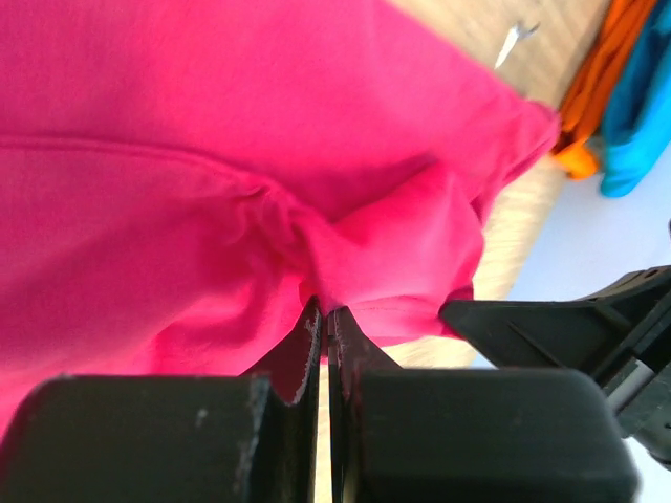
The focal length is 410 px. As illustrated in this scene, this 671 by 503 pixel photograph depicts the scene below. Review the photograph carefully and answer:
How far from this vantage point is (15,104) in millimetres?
93

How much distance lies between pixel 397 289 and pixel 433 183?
6.4 cm

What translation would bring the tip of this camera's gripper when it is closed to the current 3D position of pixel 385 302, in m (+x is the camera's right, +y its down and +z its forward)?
(0.027, 0.005, 0.050)

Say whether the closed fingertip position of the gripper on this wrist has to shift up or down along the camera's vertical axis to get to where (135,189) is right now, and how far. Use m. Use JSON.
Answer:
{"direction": "up", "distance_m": 0.037}

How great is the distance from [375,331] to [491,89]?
0.150m

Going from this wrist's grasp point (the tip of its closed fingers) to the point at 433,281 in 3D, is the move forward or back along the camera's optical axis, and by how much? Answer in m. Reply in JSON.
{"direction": "forward", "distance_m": 0.064}

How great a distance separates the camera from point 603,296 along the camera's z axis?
0.221 m

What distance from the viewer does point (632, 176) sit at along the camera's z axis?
0.410 meters

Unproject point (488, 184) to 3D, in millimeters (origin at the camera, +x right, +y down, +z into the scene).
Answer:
(103, -47, 279)

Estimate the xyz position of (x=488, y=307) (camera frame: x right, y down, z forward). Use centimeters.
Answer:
(8.8, 3.1, 23.9)

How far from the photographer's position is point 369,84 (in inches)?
6.64

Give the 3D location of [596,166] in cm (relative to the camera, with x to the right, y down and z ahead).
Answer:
(27.2, -9.2, 42.8)

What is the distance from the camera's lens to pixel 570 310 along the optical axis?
22.5 centimetres

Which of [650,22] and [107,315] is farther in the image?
[650,22]

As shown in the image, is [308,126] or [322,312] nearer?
[322,312]

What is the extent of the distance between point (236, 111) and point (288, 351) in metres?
0.083

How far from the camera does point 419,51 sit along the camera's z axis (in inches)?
7.25

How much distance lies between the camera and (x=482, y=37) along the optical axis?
226 mm

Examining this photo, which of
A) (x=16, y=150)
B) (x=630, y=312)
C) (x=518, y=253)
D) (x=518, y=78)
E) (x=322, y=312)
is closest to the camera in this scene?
(x=16, y=150)

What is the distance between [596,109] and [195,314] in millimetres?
368

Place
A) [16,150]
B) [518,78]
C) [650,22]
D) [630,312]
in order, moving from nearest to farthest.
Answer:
[16,150] → [630,312] → [518,78] → [650,22]

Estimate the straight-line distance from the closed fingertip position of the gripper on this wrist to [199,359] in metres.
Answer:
0.055

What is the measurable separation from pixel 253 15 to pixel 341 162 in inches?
2.80

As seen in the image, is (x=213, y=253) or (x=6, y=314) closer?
(x=6, y=314)

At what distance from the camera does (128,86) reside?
0.353ft

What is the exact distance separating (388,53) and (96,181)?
122 mm

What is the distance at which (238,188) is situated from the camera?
146 millimetres
